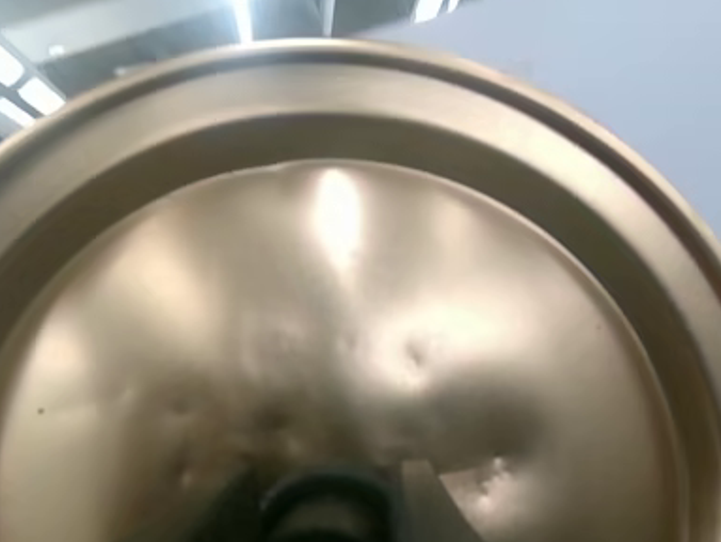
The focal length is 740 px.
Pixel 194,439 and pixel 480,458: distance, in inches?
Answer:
Roughly 2.5 in in a straight line.
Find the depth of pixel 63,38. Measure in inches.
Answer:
Roughly 122.3 in.
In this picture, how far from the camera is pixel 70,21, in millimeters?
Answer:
About 2991 mm from the camera.
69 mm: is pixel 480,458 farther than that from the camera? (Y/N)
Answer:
Y
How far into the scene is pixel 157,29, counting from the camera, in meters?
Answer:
Close to 3.351 m.
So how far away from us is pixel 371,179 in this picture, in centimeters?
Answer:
About 16.6 cm.
